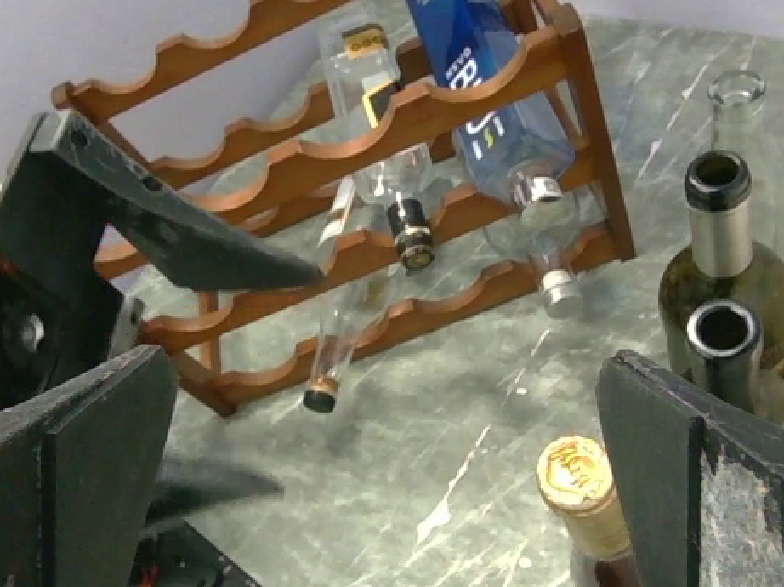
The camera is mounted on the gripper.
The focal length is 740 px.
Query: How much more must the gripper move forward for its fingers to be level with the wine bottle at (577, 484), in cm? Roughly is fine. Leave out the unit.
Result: 3
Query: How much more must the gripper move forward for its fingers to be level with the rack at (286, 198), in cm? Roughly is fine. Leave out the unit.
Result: 30
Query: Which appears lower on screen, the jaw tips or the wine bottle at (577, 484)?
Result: The wine bottle at (577, 484)
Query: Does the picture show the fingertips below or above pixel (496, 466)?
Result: Above
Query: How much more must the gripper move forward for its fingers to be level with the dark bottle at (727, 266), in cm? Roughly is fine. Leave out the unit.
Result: 17
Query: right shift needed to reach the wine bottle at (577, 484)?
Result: Yes
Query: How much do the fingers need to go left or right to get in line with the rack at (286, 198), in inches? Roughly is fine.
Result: left 3
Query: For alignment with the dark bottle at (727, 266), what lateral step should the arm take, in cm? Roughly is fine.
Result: right 17
